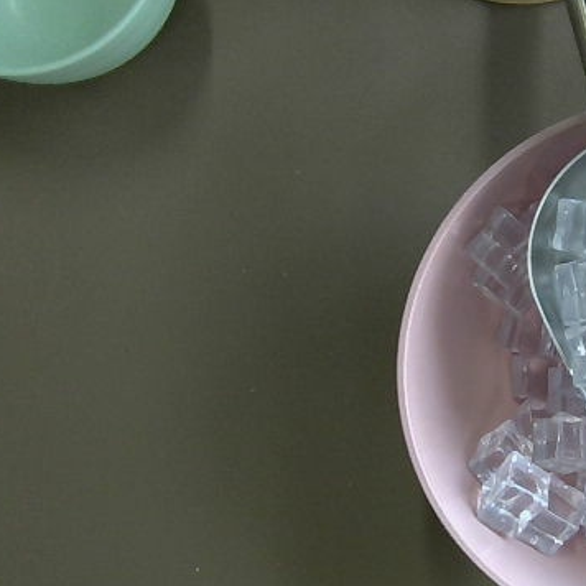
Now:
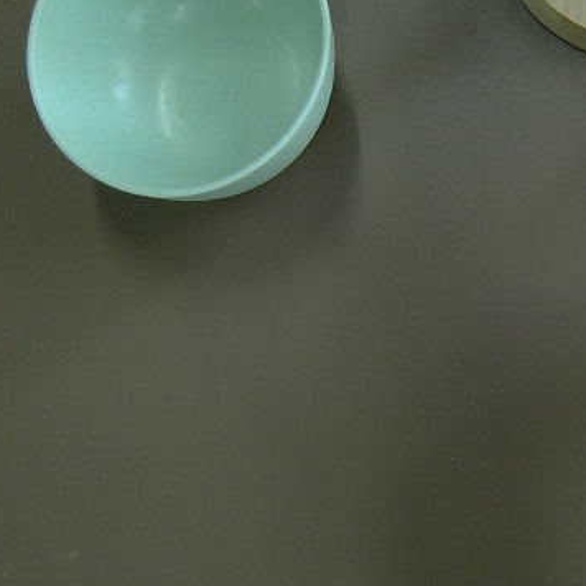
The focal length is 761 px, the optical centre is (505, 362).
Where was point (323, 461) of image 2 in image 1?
[146, 353]
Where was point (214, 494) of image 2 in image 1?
[38, 374]
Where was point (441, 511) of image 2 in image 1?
[256, 411]
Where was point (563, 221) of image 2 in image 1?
[401, 147]
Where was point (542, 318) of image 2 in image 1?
[370, 238]
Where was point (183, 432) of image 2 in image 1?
[12, 310]
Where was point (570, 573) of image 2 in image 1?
[370, 481]
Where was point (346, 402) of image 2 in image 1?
[174, 298]
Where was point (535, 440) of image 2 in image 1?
[351, 354]
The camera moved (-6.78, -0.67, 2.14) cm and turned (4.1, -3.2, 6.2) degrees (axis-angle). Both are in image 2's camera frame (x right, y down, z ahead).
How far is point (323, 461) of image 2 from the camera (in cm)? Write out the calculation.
Same point in image 1: (146, 353)
Lens distortion: small
With the camera's turn undone = (146, 353) rotated by (-4.1, 3.2, -6.2) degrees = (199, 443)
Shift in x = 199 − 323 = -124 px
Pixels from centre = 199 − 505 = -306 px
Depth = (focal length × move right − pixels from centre × move ahead) / shift = (761 × (-6.78) − (-306) × 2.14) / (-124) = (-5159.58 − (-654.84)) / (-124) = -4504.74 / (-124) = 36.3 cm
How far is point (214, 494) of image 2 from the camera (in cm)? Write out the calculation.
Same point in image 1: (38, 374)
Lens distortion: small
With the camera's turn undone = (38, 374) rotated by (-4.1, 3.2, -6.2) degrees = (99, 474)
Shift in x = 99 − 214 = -115 px
Pixels from centre = 99 − 505 = -406 px
Depth = (focal length × move right − pixels from centre × move ahead) / shift = (761 × (-6.78) − (-406) × 2.14) / (-115) = (-5159.58 − (-868.84)) / (-115) = -4290.74 / (-115) = 37.3 cm
